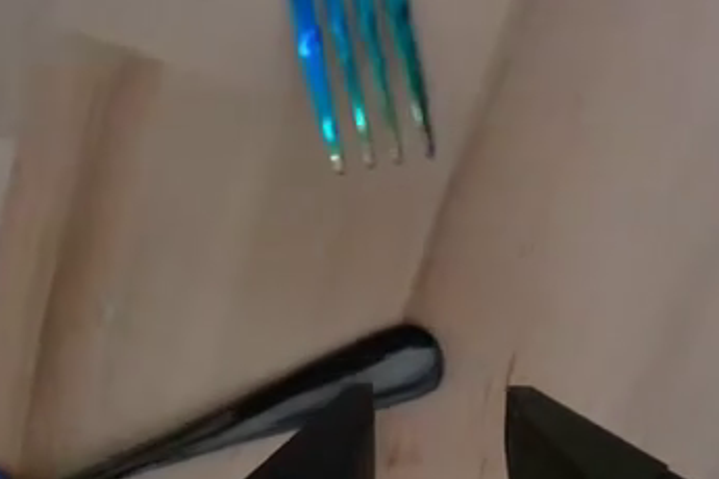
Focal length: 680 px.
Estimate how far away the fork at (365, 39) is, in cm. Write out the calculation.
Real size ~ 2.6 cm
Edge pixels: (299, 52), (414, 30)
Size in pixels = sqrt((414 - 299)**2 + (52 - 30)**2) = 117 px
Distance = focal length * real size / size in pixels = 680 * 2.6 / 117 = 15.1 cm
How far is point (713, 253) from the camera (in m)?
0.173
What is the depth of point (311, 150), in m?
0.152
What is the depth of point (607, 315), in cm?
17.3
